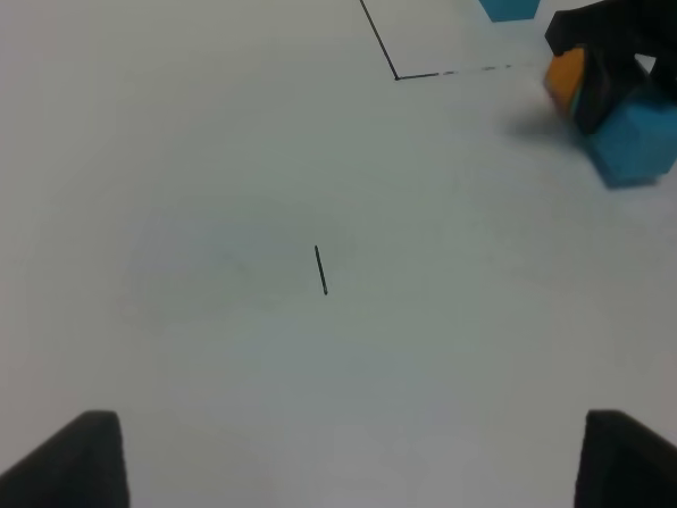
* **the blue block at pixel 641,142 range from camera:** 45cm
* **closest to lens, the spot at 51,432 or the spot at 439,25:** The spot at 51,432
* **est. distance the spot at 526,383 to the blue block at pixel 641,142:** 18cm
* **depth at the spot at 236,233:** 45cm
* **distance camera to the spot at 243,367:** 39cm
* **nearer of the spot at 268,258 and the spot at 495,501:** The spot at 495,501
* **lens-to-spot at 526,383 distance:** 40cm
